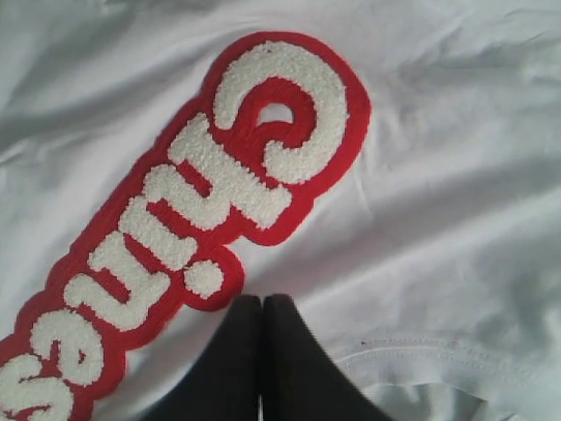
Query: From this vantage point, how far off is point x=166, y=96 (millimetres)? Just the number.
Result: 247
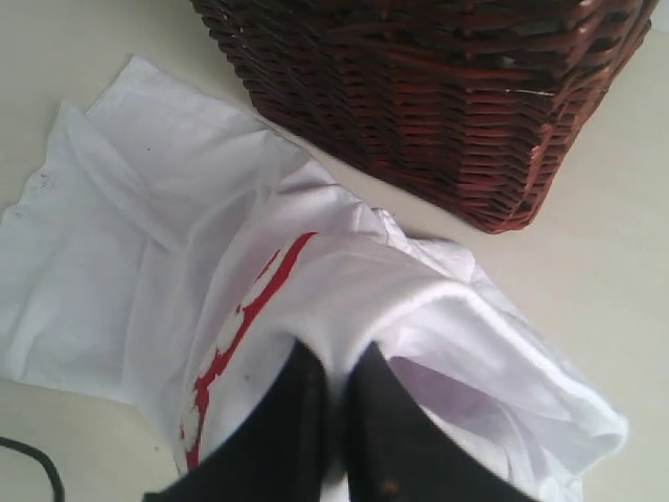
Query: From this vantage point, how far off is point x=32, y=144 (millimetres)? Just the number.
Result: 545
